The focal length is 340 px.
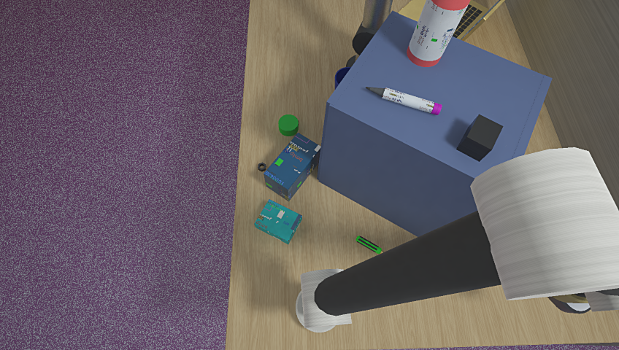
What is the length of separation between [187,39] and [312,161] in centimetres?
179.7

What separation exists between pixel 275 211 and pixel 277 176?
0.082 m

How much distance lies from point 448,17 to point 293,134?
1.555ft

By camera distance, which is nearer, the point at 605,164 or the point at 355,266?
the point at 355,266

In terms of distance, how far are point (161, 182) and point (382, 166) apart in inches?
56.48

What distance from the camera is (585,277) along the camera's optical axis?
0.577 feet

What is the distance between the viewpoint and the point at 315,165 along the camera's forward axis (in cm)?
84.9

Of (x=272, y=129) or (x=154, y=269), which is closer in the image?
(x=272, y=129)

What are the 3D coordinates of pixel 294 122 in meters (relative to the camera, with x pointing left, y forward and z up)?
(0.039, 0.878, 0.135)

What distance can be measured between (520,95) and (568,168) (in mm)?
455

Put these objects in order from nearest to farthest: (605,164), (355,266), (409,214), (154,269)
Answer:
(355,266) < (409,214) < (605,164) < (154,269)

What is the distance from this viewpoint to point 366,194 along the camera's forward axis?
753 mm

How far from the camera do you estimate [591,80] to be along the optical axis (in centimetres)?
81.2

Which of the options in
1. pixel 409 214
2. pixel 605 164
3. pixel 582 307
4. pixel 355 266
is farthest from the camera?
pixel 605 164

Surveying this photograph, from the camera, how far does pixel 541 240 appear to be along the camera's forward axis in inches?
7.52

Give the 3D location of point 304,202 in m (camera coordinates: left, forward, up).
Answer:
(0.011, 0.814, -0.066)

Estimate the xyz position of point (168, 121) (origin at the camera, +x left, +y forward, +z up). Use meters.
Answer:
(0.792, 1.904, 0.301)

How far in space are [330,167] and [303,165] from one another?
0.068 meters

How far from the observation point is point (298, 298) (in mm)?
688

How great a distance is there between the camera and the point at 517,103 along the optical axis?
22.55 inches

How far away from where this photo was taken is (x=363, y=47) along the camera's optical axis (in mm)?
845

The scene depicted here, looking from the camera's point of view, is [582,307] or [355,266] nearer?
[355,266]

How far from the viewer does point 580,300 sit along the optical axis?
1.512 ft
